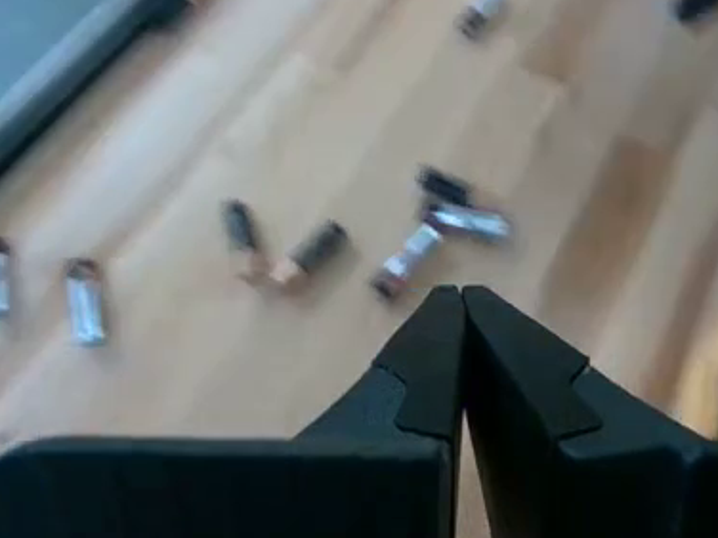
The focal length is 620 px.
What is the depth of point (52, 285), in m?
0.352
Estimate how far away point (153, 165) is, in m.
0.389
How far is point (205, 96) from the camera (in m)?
0.412
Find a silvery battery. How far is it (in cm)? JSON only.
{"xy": [480, 224], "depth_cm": 36.5}
